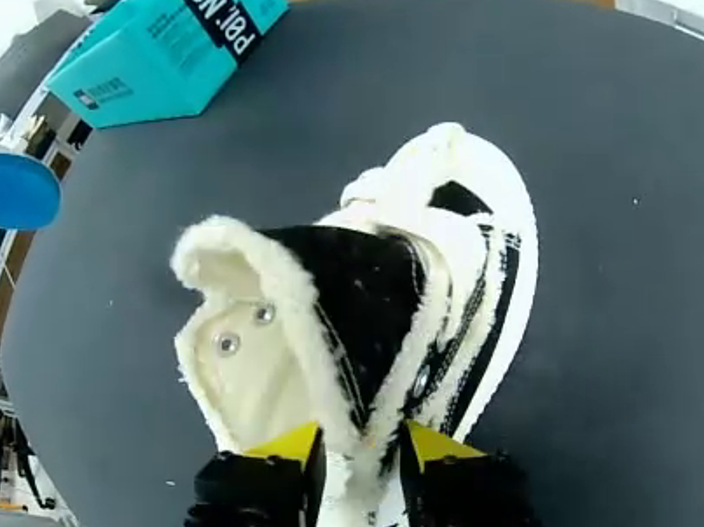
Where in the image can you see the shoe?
(369,307)

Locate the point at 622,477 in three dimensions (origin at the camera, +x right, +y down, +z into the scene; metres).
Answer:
(0.138, 0.107, 0.125)

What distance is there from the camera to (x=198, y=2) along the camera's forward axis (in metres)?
0.30

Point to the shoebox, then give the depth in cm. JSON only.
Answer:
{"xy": [168, 28], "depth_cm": 29.0}

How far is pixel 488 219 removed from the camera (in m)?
0.15

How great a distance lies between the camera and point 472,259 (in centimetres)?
13.6

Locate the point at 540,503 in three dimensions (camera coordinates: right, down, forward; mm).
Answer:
(94, 119, 137)

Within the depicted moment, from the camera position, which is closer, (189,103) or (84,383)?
(84,383)

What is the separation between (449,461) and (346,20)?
0.44 meters

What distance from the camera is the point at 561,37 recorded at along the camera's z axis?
9.93 inches

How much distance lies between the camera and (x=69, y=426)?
0.27m

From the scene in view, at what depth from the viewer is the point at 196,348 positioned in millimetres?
121

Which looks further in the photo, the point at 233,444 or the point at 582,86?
the point at 582,86

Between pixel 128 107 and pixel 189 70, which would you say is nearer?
pixel 189 70

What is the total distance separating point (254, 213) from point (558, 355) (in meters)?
0.23

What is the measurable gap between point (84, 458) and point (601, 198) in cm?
47.3

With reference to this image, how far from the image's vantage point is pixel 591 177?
0.19 metres

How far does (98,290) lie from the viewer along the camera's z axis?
31.9 cm

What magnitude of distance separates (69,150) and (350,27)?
115.9 centimetres
